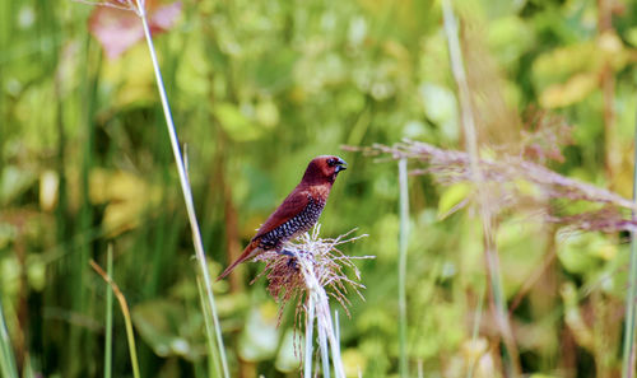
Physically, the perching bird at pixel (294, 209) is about 11.0 cm in length.
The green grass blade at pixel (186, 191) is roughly 0.5 cm across.
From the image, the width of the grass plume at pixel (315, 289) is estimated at 5.8 cm.
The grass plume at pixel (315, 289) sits 71.1 cm from the camera.
